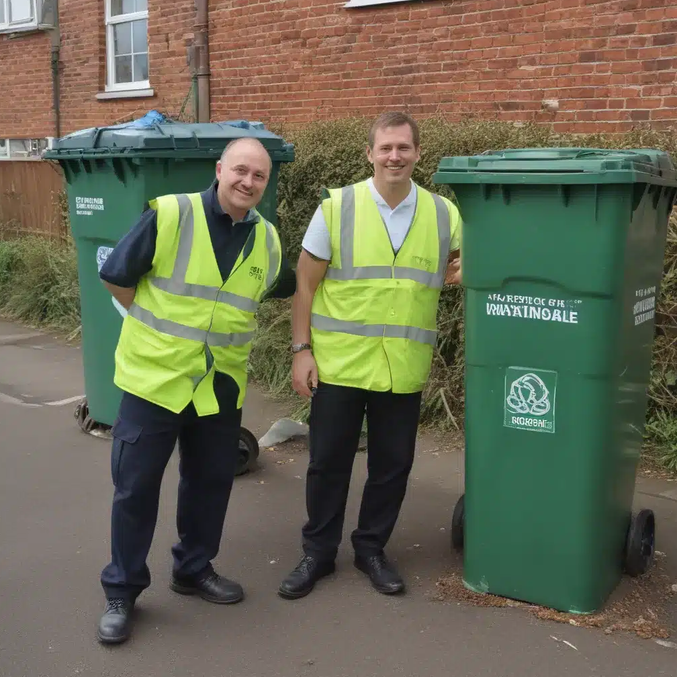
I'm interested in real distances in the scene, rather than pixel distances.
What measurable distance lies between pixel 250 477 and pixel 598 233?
255cm

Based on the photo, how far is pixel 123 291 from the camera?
3.15m

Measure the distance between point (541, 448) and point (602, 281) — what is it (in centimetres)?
62

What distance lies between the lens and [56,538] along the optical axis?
4.02m

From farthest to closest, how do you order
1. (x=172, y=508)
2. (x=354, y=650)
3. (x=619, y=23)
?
(x=619, y=23)
(x=172, y=508)
(x=354, y=650)

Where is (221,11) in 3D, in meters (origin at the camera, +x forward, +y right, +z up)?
(8.89, -1.15, 3.23)

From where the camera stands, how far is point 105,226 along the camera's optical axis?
4.99 metres

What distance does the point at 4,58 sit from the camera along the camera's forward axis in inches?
494

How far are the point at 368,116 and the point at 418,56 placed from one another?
665mm

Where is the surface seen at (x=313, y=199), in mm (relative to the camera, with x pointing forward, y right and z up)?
(6517, -182, 1008)

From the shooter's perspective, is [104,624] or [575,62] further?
[575,62]

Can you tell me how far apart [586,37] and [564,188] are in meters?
3.57

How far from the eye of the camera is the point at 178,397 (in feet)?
10.2

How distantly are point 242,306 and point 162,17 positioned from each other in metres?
7.49

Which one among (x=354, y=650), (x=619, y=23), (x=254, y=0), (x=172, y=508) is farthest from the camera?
(x=254, y=0)

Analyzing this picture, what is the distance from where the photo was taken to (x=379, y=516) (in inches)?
140

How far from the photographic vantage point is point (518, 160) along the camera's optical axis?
3.10 metres

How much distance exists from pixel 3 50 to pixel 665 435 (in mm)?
11018

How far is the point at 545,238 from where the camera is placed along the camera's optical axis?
3021mm

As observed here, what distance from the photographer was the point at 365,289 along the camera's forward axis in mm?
3348

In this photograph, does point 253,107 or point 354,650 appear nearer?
point 354,650

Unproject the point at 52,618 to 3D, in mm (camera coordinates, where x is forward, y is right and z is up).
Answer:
(3291, -1044, -1022)

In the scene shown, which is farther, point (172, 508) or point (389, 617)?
point (172, 508)
